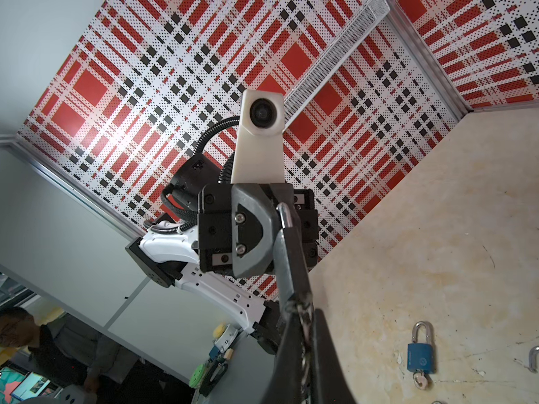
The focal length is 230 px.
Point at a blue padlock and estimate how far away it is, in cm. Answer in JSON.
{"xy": [420, 351], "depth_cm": 34.7}
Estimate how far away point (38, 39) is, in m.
0.618
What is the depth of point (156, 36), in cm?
63.9
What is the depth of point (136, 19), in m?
0.625
